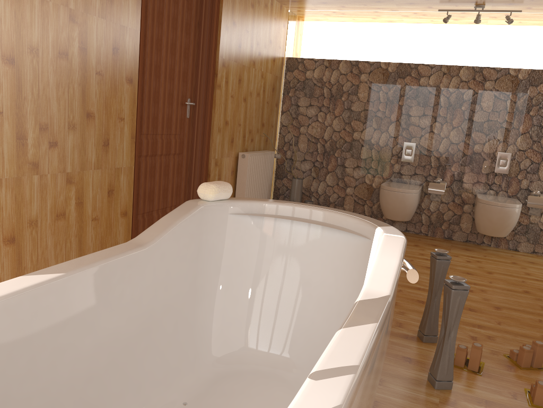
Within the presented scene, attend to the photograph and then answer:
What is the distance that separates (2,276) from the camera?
2244 millimetres

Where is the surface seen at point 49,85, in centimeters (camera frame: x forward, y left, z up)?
(233, 110, 58)

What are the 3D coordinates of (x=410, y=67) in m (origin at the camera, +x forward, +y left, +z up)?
(4.70, -1.39, 1.36)

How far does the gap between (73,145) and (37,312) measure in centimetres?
157

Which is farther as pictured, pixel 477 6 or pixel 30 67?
pixel 477 6

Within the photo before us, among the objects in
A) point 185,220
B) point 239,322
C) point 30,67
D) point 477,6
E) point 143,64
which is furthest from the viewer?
point 477,6

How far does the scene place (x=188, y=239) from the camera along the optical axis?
1.78 metres

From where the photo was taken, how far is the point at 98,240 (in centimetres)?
283

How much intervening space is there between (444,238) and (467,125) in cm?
115

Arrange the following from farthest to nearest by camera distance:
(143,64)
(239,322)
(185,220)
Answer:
(143,64) → (239,322) → (185,220)

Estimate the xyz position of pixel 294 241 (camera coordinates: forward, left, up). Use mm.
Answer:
(2022, -97, -161)

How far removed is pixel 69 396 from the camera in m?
1.27

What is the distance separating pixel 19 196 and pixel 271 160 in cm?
297

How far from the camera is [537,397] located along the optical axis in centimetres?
192

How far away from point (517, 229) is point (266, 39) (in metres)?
3.06

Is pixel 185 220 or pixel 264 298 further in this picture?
pixel 264 298

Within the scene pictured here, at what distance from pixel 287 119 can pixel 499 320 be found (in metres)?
3.17

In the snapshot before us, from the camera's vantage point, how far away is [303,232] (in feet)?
6.60

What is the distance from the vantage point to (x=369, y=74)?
4856mm

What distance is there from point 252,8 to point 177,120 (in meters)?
1.37

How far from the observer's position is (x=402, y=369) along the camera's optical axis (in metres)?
2.11

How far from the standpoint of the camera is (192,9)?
3649 mm

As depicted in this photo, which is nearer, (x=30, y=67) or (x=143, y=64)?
(x=30, y=67)
